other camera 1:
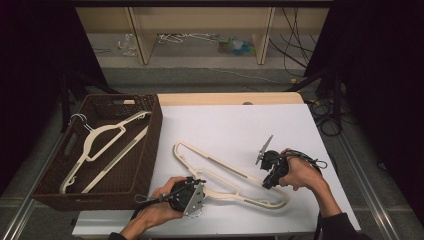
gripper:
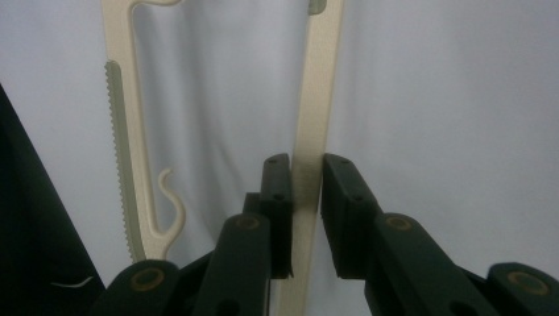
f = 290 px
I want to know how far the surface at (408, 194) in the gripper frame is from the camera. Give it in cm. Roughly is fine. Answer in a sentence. The surface at (408, 194) in the gripper frame sits about 13 cm away.
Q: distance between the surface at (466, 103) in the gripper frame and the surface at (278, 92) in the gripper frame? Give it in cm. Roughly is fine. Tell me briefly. Roughly 8 cm in a straight line.
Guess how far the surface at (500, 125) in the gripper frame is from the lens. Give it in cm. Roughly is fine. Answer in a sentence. It's 12 cm away.
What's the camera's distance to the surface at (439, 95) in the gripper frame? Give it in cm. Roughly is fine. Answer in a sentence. Its depth is about 12 cm.
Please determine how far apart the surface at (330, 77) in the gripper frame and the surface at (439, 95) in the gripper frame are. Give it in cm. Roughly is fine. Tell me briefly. Straight line: 6 cm.
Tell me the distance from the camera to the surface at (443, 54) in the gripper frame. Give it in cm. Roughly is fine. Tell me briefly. About 12 cm.
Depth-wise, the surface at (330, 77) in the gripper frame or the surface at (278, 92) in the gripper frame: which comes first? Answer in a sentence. That would be the surface at (330, 77) in the gripper frame.
